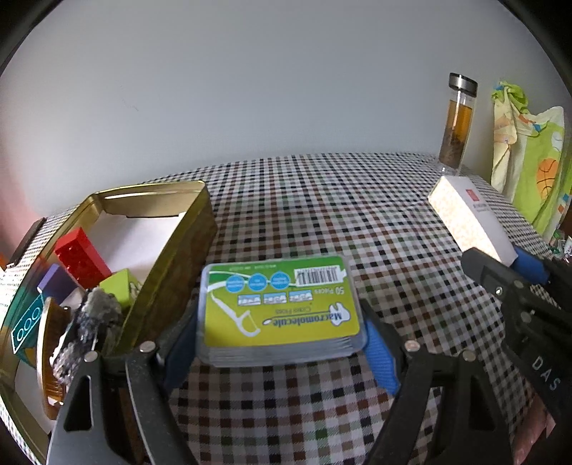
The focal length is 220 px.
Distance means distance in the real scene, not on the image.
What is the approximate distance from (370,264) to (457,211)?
0.091 meters

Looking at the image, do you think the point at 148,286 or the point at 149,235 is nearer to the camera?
the point at 148,286

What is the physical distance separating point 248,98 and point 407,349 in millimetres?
379

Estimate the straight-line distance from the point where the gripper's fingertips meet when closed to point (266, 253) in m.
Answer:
0.072

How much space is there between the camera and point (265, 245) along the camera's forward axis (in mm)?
205

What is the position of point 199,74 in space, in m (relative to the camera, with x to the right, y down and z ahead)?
(-0.129, -0.272, 0.258)

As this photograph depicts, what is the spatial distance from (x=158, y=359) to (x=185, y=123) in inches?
14.57

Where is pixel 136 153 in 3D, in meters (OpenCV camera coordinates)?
(-0.272, -0.170, 0.325)

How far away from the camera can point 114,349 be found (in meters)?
0.077

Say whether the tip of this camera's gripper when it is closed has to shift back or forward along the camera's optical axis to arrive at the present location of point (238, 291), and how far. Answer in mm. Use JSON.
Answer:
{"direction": "back", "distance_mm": 30}

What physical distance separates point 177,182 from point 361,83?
350 mm

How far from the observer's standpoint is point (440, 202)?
0.397ft

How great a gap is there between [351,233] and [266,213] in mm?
94

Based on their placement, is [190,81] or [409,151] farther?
[409,151]

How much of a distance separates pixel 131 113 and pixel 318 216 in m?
0.368

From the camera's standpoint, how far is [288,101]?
31.4 cm

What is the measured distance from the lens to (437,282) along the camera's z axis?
0.159 m

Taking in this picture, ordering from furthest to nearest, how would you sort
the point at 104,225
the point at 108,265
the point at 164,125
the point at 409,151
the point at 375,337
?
the point at 409,151
the point at 164,125
the point at 104,225
the point at 108,265
the point at 375,337

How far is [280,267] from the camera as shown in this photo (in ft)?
0.357

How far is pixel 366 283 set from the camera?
166 millimetres

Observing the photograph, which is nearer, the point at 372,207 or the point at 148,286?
the point at 148,286

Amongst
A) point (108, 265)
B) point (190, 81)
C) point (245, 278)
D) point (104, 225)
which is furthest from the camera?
point (190, 81)

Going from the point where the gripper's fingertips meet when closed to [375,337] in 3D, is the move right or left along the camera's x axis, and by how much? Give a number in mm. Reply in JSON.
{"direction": "right", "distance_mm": 42}

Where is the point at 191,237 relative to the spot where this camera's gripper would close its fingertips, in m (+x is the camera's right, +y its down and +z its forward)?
(-0.071, -0.040, 0.037)

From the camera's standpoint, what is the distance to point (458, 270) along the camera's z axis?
0.164 metres

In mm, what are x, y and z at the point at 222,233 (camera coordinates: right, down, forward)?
(-59, -11, 221)

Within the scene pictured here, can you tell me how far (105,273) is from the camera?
6.25 inches
